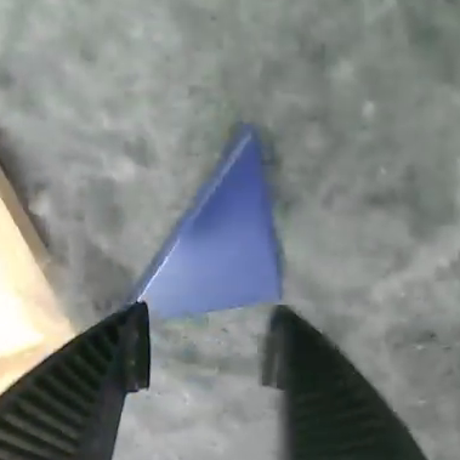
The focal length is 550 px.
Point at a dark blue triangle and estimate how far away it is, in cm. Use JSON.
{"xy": [219, 250], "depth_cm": 14.9}
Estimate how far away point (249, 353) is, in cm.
16.3
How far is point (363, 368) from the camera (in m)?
0.162
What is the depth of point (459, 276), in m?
0.149
